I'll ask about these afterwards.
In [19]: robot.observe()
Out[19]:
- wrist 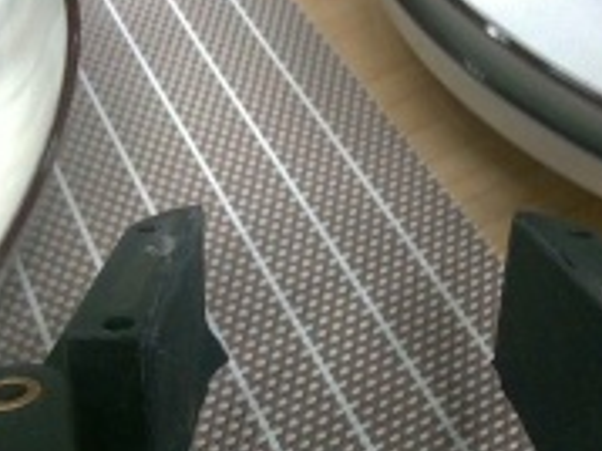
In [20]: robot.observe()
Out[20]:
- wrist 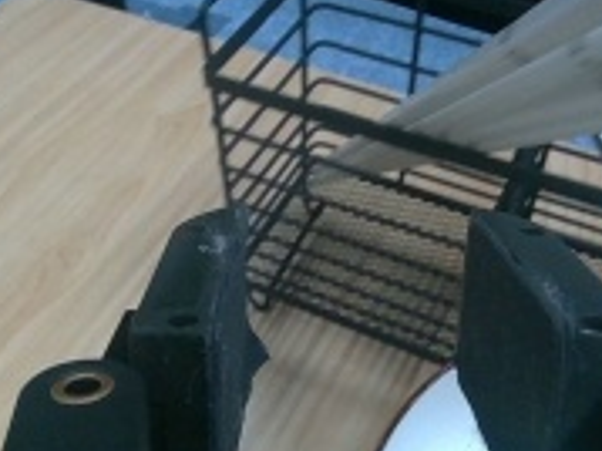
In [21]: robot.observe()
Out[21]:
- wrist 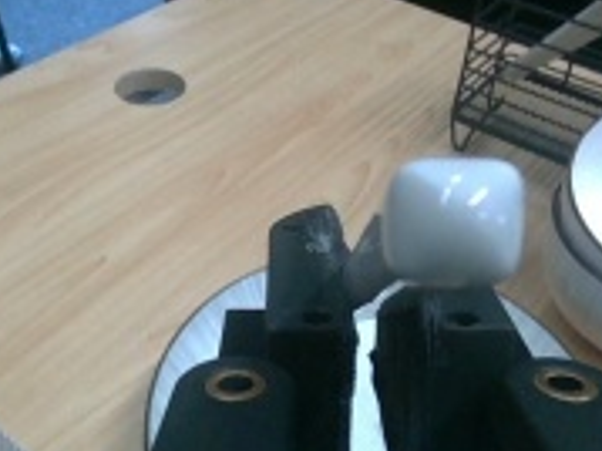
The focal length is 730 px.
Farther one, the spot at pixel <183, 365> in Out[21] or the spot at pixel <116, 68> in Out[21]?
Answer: spot at pixel <116, 68> in Out[21]
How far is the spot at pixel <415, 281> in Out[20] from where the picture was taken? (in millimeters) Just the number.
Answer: 331
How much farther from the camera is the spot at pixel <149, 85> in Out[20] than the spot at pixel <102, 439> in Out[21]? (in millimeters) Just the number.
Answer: 129
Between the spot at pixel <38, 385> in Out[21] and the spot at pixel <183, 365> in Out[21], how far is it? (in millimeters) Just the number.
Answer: 76
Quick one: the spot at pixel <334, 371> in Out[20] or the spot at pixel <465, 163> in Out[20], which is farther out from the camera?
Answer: spot at pixel <334, 371> in Out[20]
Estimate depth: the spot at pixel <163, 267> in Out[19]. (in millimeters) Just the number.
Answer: 81
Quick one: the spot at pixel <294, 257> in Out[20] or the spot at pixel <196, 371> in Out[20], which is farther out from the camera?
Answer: spot at pixel <294, 257> in Out[20]
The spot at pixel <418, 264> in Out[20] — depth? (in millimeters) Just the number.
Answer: 314
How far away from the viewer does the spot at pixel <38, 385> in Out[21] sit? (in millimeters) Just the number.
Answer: 324
